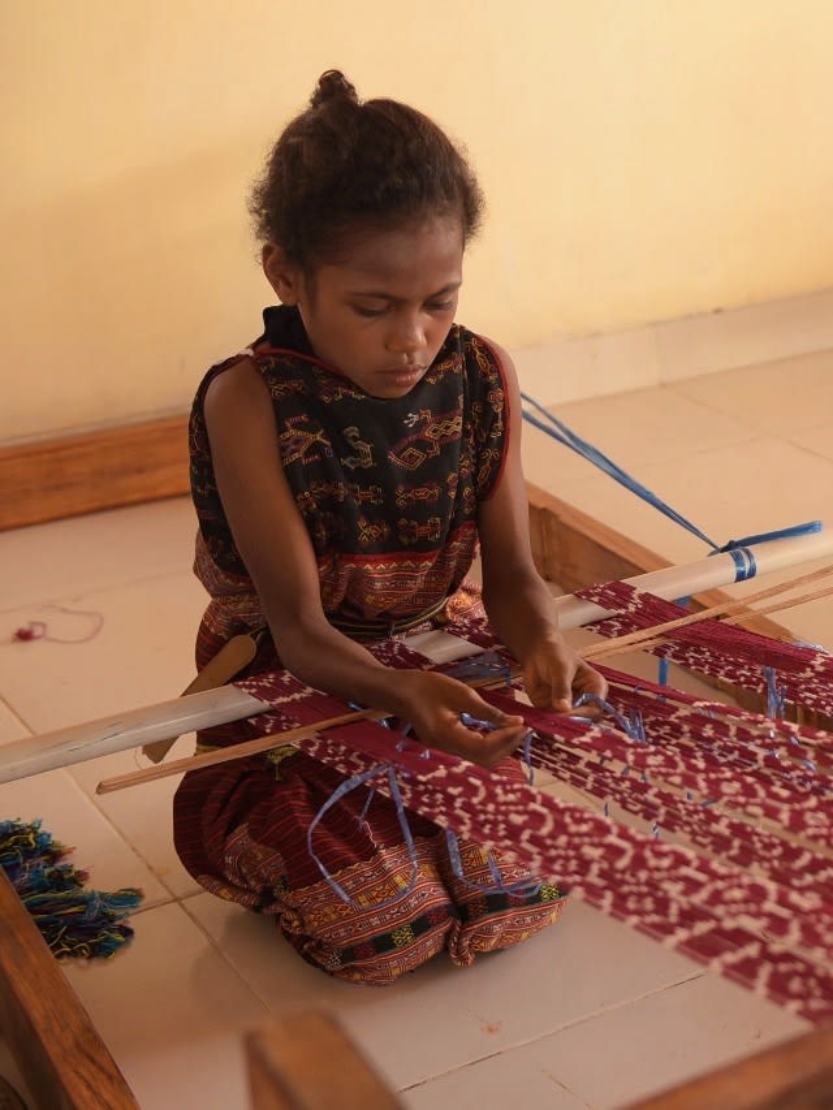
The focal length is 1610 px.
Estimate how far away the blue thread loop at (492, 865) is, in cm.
164.2
